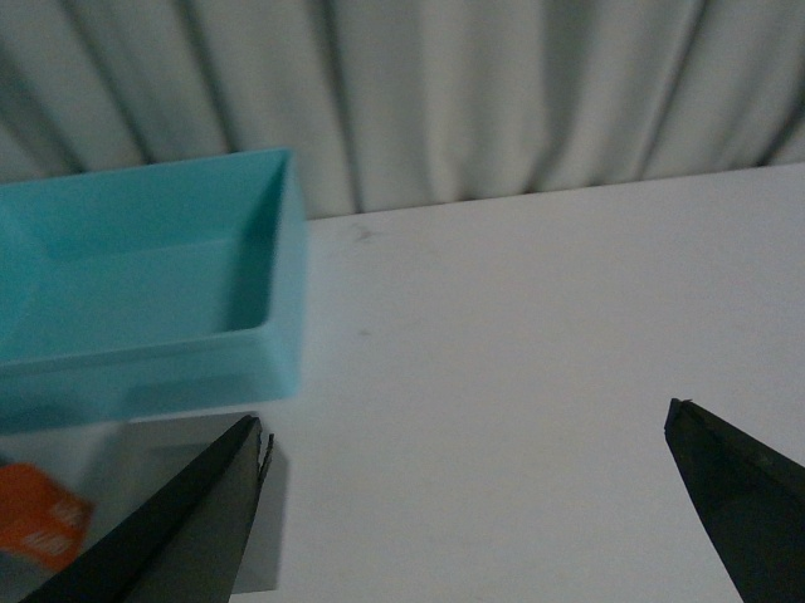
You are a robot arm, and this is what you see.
(1) Determine how far the end effector tips are from the orange cylinder located at (38, 529). Give it in cm.
Solution: 32.2 centimetres
